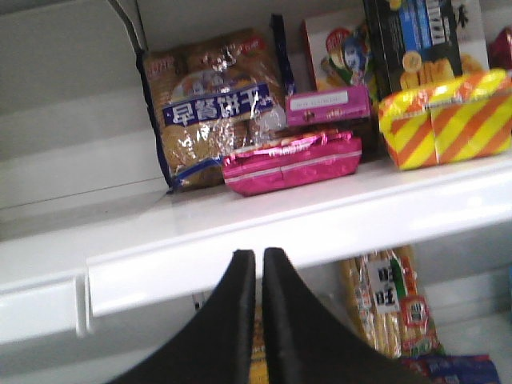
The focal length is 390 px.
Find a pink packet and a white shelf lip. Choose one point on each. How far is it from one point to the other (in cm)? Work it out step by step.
Pink packet: pixel (306, 159), depth ~ 34.5 cm
White shelf lip: pixel (424, 204), depth ~ 25.1 cm
Offset in the image plane ~ 7.1 cm
Depth offset = 34.5 - 25.1 = 9.4 cm
Distance = sqrt(offset in the image plane**2 + depth offset**2) = sqrt(7.1**2 + 9.4**2) = 11.8 cm
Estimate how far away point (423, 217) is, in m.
0.250
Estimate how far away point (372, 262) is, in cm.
57.4
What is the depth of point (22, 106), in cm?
58.9
